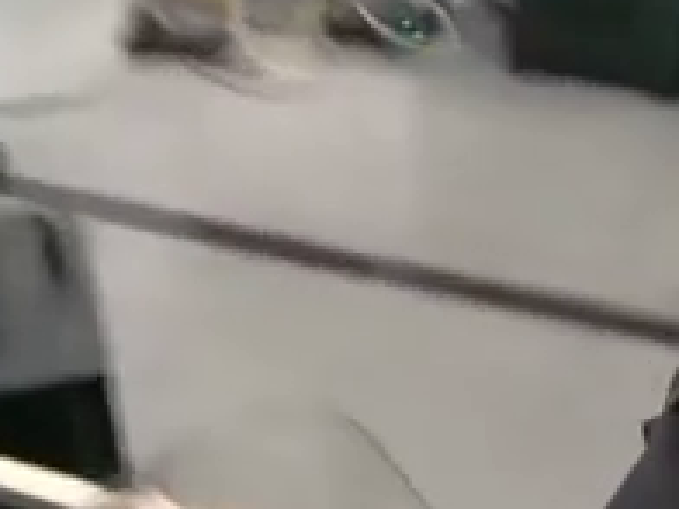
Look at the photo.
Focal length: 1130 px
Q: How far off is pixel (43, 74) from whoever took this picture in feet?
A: roughly 8.7 feet
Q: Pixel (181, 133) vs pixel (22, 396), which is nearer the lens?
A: pixel (22, 396)
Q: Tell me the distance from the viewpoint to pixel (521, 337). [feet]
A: roughly 6.0 feet
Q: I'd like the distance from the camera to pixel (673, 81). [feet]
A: roughly 8.3 feet
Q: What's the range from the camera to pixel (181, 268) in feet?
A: roughly 6.7 feet
